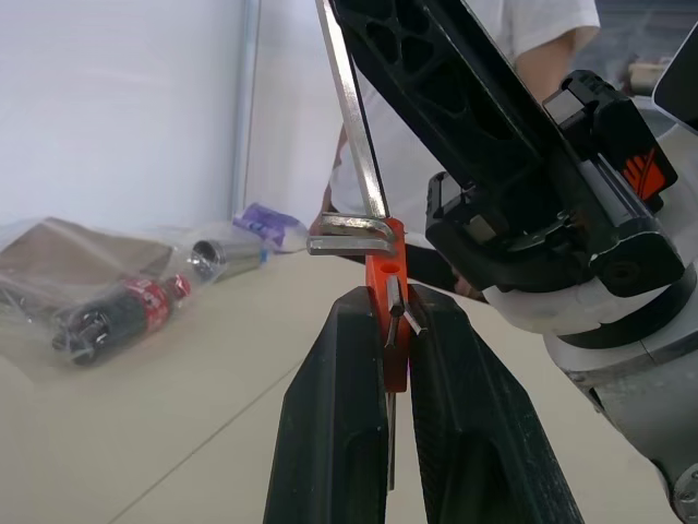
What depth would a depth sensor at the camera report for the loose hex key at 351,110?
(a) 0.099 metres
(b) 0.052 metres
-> (a)
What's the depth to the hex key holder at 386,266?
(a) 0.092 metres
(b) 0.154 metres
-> (a)
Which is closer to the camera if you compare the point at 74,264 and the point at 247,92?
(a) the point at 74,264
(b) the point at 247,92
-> (a)
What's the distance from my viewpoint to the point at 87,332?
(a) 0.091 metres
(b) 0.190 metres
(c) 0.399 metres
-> (c)
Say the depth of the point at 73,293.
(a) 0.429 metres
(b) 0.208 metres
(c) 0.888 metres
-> (a)
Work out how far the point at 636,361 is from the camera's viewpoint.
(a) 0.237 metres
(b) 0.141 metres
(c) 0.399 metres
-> (b)
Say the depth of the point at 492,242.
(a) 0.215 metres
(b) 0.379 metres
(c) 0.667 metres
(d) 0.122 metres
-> (d)
